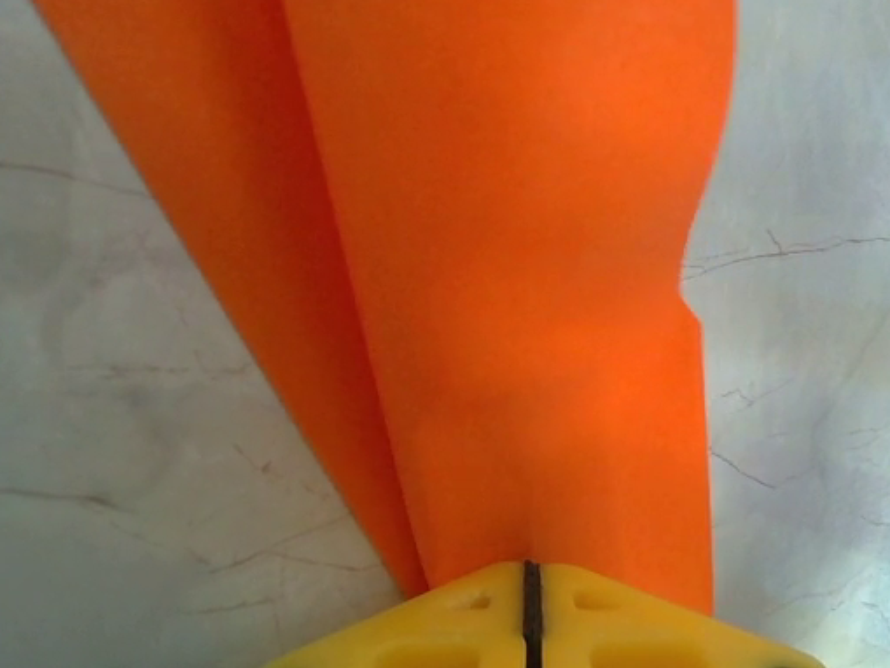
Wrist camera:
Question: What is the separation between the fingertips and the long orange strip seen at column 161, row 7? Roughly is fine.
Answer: It's 8 cm.

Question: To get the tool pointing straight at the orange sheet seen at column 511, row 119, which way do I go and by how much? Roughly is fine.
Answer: Jog 0 cm to the left and 6 cm up.

